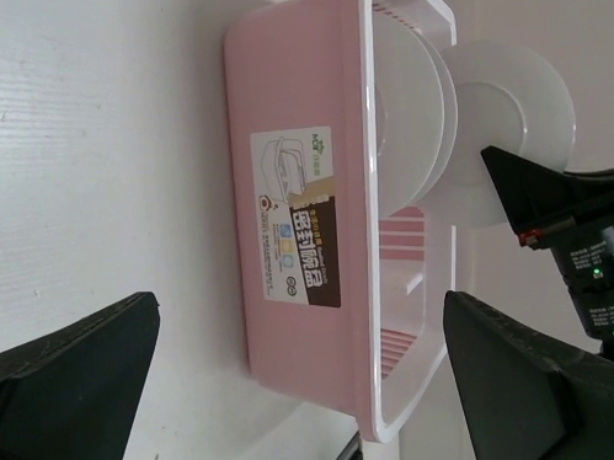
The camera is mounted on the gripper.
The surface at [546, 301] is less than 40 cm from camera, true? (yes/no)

No

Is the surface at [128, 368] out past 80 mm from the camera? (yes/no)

Yes

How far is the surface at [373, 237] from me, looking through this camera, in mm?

About 368 mm from the camera.

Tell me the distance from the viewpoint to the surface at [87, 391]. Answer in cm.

11 cm, roughly.

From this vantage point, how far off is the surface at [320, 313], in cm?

It's about 41 cm away.

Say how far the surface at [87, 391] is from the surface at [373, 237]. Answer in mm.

Straight line: 282 mm.

